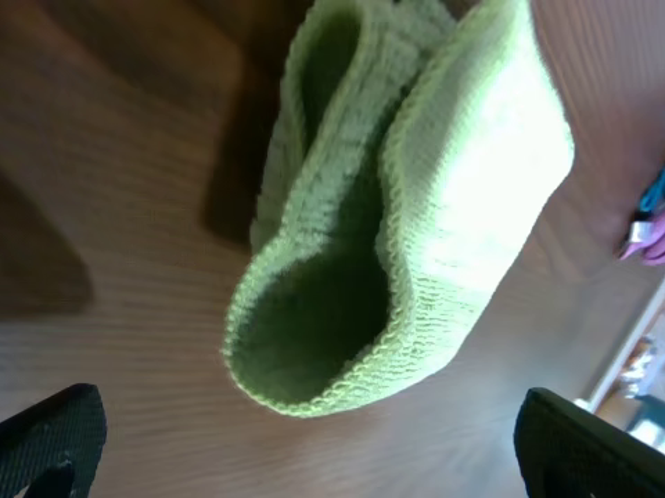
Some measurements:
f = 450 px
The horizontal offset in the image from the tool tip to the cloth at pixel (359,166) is 13 millimeters to the right.
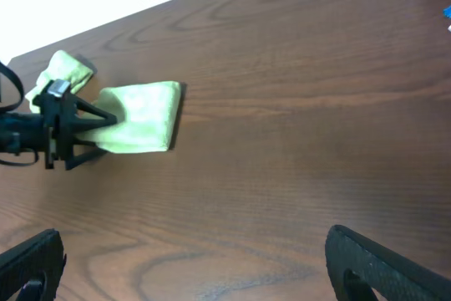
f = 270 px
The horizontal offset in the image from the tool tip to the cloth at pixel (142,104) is 75 millimeters to the left.
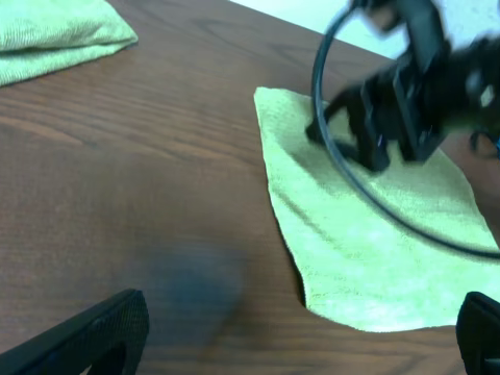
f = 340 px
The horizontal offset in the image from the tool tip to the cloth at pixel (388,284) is 84 millimeters to the right.
